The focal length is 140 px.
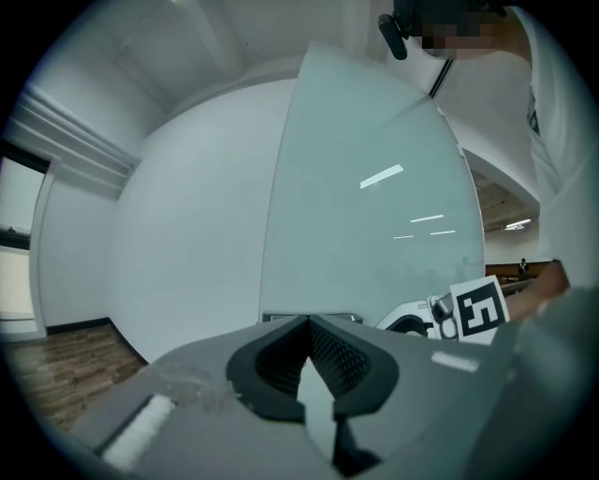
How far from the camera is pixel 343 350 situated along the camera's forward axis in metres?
0.07

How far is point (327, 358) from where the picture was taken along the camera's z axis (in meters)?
0.08

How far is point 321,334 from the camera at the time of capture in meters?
0.08
